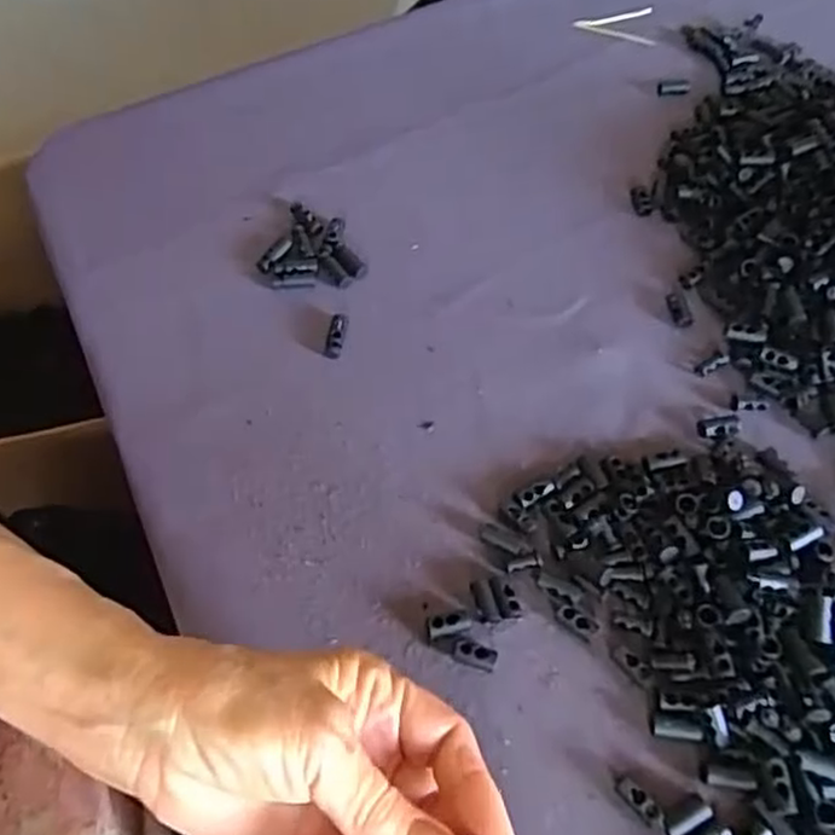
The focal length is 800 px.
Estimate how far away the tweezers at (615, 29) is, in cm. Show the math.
Opposite edges: (572, 26), (652, 14)
Real size across the line of sight ≈ 5.8 cm
Size in the image = √((652 − 572)² + (26 − 14)²) = 81 px
Distance = focal length × real size / size in the image = 800 × 5.8 / 81 = 57.3 cm
